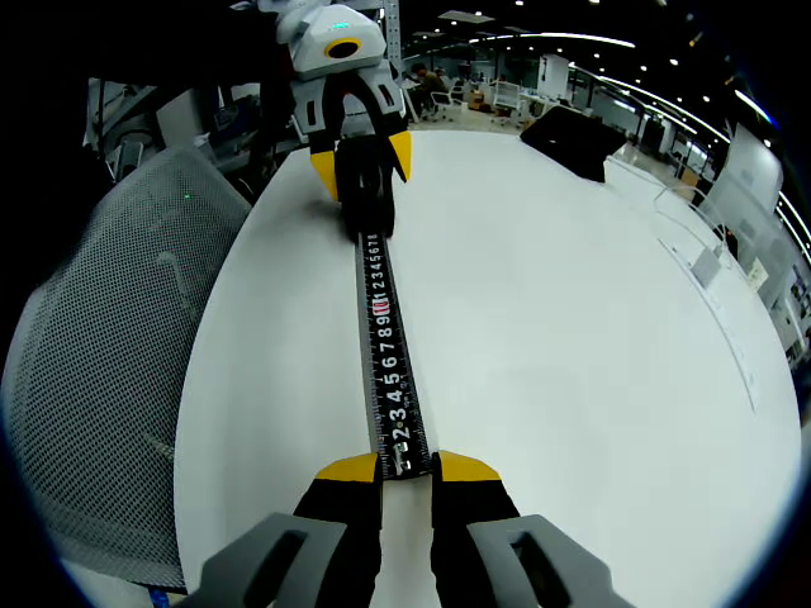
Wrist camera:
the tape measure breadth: 25 millimetres
